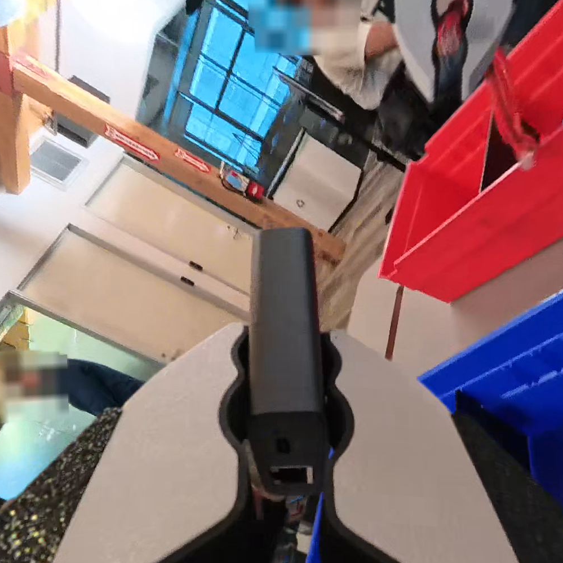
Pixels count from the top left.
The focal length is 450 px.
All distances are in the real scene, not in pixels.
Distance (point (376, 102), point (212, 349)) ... 2.206 m.
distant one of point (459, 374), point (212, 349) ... Point (459, 374).
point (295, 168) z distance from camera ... 4.781 m.
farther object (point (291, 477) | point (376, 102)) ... Point (376, 102).
